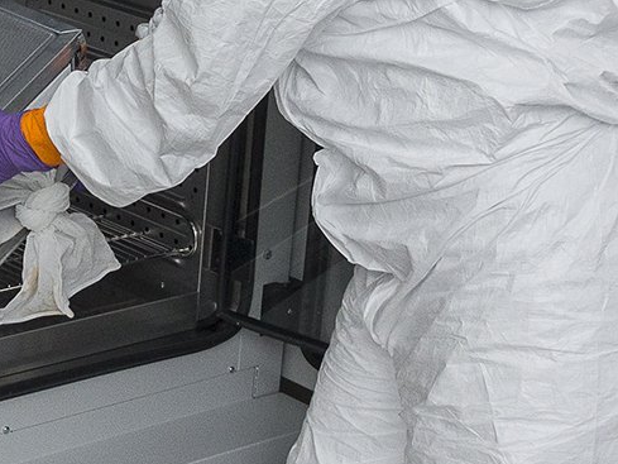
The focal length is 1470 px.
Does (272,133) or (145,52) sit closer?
(145,52)

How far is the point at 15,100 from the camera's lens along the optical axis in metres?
1.69

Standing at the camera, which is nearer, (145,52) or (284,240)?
(145,52)

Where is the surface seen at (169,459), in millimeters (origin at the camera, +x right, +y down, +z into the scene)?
(-195, 319, 2062)

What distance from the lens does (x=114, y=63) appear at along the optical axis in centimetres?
156

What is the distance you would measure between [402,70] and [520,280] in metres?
0.25

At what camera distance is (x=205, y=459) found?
206cm

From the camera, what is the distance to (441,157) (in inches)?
60.4

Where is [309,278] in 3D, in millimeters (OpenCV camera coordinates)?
(0, 66, 2079)

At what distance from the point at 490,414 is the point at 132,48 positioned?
54cm

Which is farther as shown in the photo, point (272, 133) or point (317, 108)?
point (272, 133)

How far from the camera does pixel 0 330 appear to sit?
1929 mm

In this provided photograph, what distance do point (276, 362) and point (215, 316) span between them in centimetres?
20

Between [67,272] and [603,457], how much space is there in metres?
0.66

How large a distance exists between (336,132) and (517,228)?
22 cm

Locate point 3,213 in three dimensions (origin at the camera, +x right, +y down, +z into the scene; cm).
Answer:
(-36, -2, 173)

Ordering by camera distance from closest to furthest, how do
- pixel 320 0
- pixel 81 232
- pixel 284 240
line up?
pixel 320 0 → pixel 81 232 → pixel 284 240

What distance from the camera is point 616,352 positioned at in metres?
1.60

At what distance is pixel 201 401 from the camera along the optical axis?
2.15m

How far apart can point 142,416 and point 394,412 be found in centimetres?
44

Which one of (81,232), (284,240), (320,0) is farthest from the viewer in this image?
(284,240)

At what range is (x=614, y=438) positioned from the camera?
1622 millimetres

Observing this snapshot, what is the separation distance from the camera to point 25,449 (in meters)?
1.93
